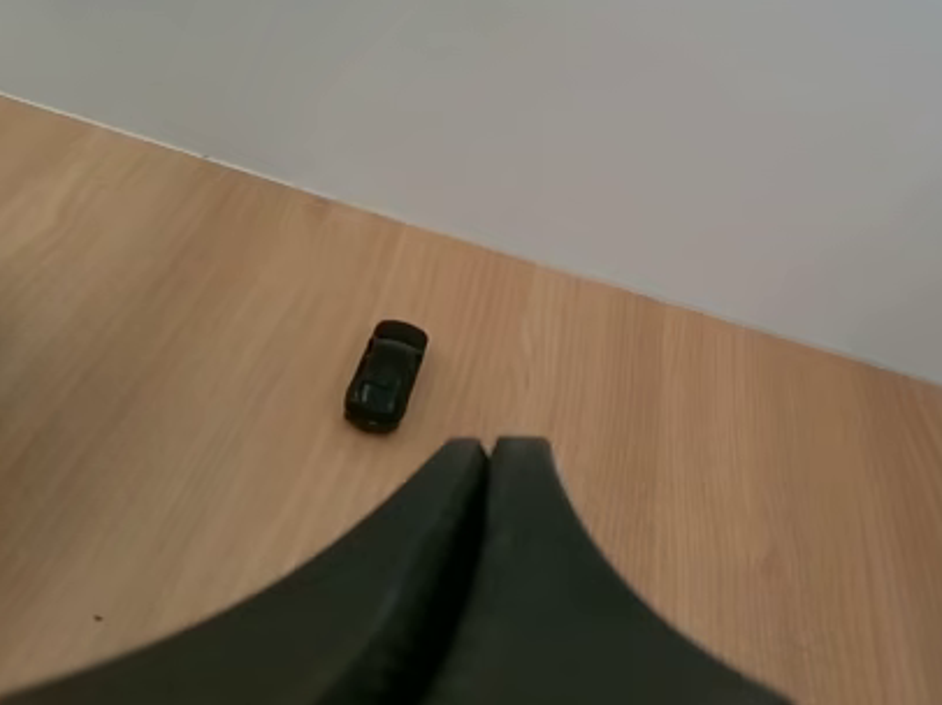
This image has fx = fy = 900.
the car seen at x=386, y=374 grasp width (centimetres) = 2.7
